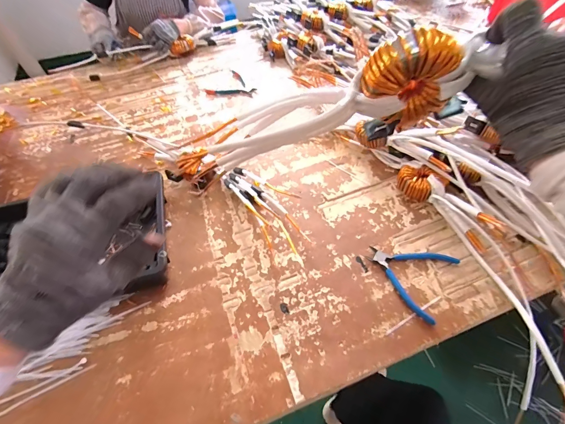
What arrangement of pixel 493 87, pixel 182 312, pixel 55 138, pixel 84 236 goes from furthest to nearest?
pixel 55 138 > pixel 182 312 > pixel 493 87 > pixel 84 236

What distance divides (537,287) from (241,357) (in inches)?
18.51

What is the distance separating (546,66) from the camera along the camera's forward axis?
23.8 cm

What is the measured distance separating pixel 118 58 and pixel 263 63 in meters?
0.484

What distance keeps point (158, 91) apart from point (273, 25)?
471mm

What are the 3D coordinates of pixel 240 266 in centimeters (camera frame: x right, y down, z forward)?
(-7.5, 9.6, 56.4)

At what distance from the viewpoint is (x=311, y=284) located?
53.1 cm

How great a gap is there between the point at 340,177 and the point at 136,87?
2.427ft

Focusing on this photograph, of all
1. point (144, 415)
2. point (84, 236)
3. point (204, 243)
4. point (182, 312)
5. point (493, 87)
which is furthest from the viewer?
point (204, 243)

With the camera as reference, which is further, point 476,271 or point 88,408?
point 476,271

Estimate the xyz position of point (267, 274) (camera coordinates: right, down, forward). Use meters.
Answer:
(-0.027, 0.108, 0.549)

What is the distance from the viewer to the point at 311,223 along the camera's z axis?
2.014 feet

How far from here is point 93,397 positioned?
0.438 m

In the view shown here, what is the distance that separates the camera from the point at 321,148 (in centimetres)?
74.9

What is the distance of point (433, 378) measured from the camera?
1.071 meters

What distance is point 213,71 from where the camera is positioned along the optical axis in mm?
1016

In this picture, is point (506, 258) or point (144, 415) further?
point (506, 258)

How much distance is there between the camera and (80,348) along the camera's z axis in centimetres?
48.1

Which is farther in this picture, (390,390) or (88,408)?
(390,390)

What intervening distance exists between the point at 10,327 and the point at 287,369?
1.099ft

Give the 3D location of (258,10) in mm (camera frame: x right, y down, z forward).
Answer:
(-89, -744, 1176)

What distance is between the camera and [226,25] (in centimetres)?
114.9

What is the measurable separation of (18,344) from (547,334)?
1.513 metres
